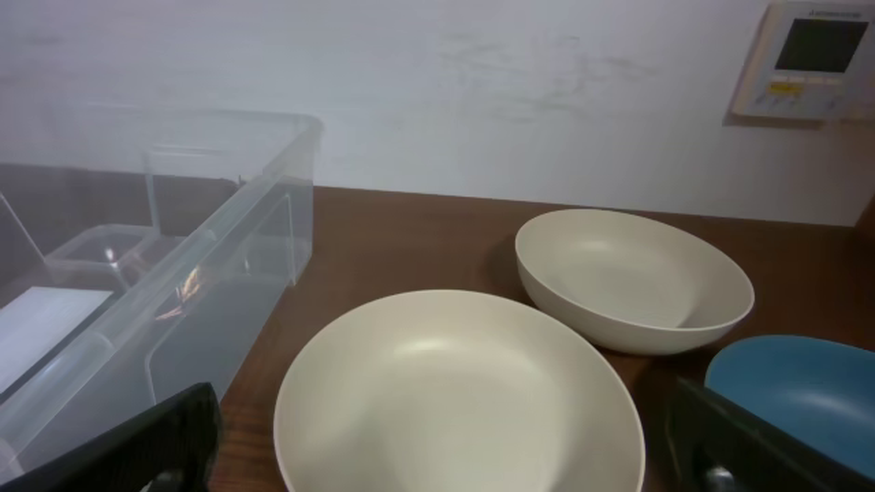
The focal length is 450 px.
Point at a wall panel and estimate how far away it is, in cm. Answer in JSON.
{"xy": [818, 55], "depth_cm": 48.5}
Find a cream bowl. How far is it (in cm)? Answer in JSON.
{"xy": [458, 402], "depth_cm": 30.5}
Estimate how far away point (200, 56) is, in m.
0.559
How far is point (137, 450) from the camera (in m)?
0.070
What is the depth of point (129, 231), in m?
0.479
